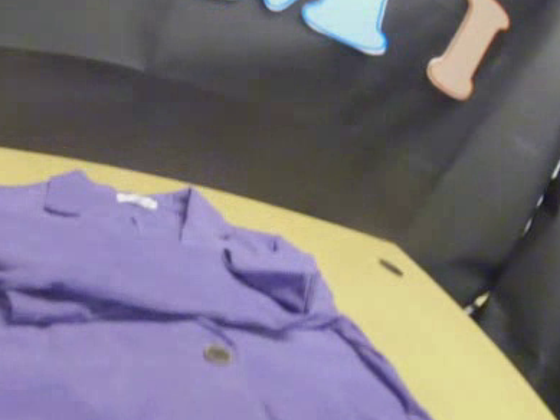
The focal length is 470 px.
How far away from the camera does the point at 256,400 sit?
310 mm

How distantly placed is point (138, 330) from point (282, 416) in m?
0.135

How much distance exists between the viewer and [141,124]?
2.372 ft

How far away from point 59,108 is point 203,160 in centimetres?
25.8

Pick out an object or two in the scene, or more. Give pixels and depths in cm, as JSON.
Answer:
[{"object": "purple cardigan", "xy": [161, 379], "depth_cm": 29.1}]

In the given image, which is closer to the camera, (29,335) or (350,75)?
(29,335)

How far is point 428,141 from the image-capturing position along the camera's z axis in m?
0.906

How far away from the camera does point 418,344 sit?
1.840 ft

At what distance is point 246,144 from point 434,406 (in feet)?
1.814

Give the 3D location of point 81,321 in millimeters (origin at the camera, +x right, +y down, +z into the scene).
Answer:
(-147, 92, 310)

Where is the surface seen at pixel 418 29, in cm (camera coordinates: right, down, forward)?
(28.5, -39.8, 78.9)

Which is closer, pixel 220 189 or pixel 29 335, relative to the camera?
pixel 29 335

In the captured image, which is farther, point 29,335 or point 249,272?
point 249,272

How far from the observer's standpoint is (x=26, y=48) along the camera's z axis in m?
0.600

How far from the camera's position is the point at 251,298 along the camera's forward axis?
0.430m

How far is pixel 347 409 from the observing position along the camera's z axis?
35.1 cm

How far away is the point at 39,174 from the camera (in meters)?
0.597

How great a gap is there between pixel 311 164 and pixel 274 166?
72mm
